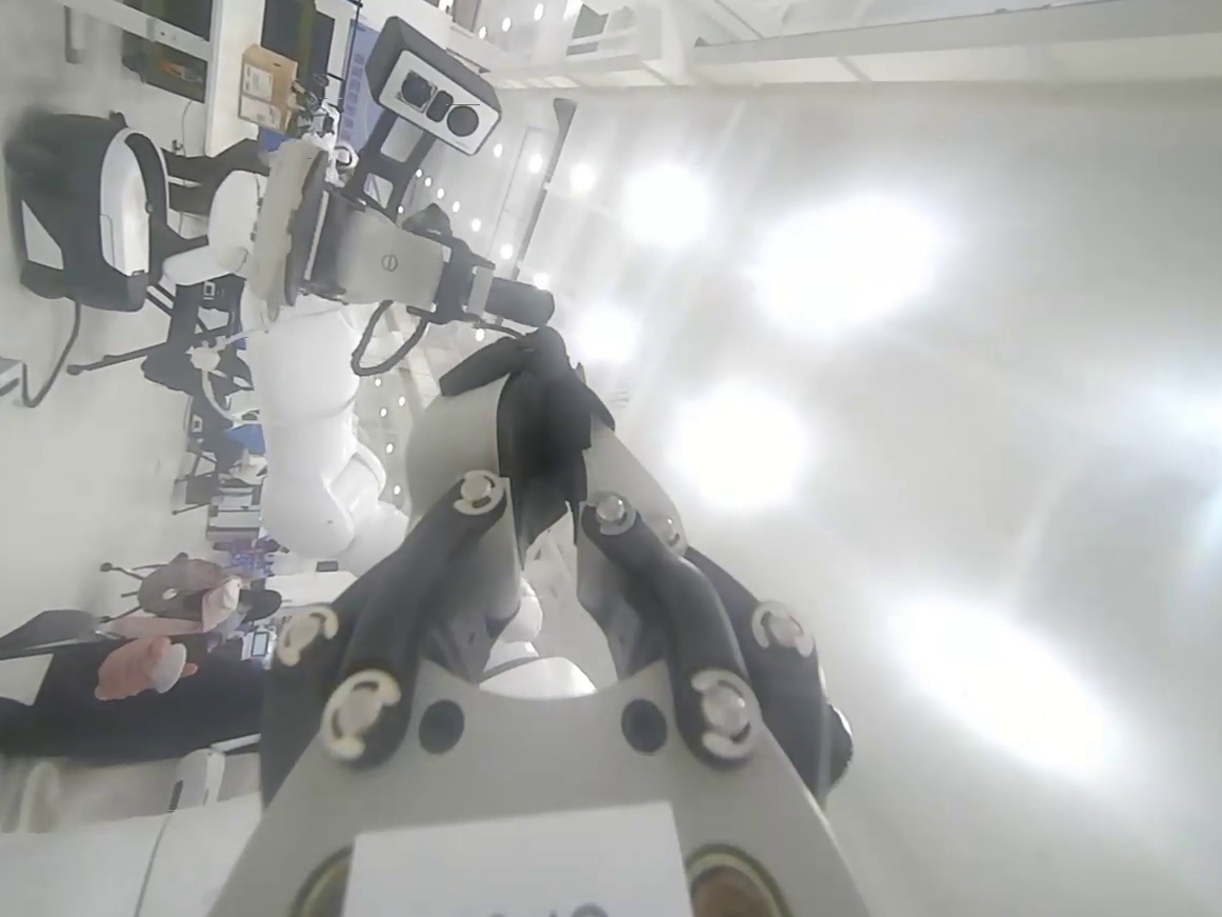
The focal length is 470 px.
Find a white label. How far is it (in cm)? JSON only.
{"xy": [568, 879], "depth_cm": 4.7}
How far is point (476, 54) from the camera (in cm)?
656.6
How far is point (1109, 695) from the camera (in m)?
3.137
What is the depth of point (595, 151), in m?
6.347
